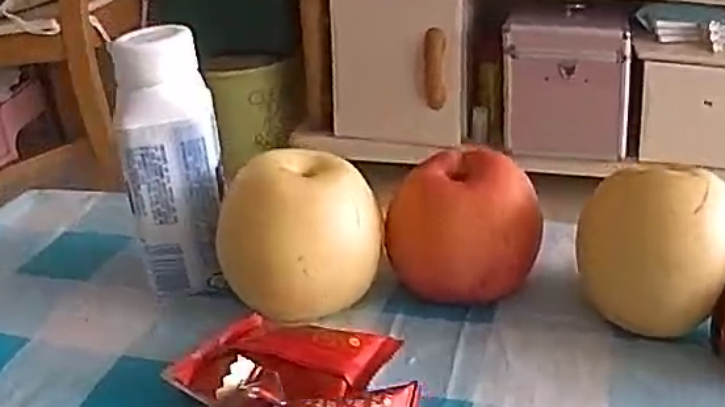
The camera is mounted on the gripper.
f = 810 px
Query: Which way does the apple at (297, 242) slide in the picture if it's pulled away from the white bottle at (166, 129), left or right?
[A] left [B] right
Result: B
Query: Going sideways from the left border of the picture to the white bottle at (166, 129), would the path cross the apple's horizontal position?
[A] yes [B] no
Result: B
